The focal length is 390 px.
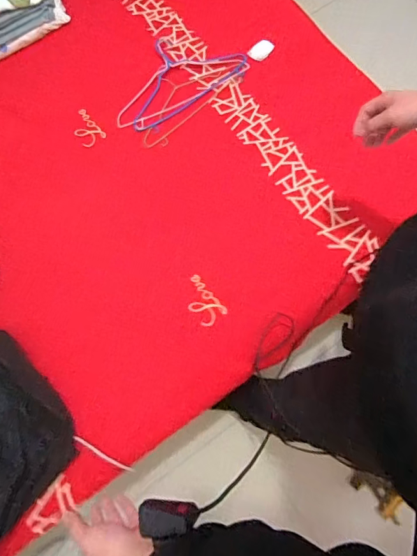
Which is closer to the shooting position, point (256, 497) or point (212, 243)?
point (212, 243)

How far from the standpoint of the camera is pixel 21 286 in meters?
1.04

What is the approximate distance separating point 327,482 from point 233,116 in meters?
1.18

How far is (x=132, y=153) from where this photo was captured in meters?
1.09

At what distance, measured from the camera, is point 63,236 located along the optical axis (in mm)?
1083

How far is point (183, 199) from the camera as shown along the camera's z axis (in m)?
1.08

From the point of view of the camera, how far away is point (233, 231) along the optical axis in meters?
1.09

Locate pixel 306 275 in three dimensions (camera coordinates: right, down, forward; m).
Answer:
(0.253, -0.019, 1.071)

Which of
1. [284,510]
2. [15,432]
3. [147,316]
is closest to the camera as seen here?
[15,432]

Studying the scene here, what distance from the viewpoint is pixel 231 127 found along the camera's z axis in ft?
3.69

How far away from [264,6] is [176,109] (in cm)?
51.1

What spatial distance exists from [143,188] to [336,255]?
0.56m

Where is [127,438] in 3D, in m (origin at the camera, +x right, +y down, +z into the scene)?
(-0.192, 0.355, 0.990)

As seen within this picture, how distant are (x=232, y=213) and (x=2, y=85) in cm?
82.6

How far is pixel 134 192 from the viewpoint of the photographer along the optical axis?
107.2 cm

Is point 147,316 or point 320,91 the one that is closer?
point 147,316

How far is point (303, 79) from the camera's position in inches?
45.03

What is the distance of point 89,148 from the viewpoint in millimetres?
1098

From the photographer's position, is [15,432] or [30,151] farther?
[30,151]

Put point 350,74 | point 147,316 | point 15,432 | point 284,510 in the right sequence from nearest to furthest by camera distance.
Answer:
point 15,432 < point 147,316 < point 350,74 < point 284,510

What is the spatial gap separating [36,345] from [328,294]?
2.450 feet

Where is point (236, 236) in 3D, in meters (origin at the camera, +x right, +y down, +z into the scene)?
(0.074, -0.124, 1.088)

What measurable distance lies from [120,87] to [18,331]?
2.524 ft
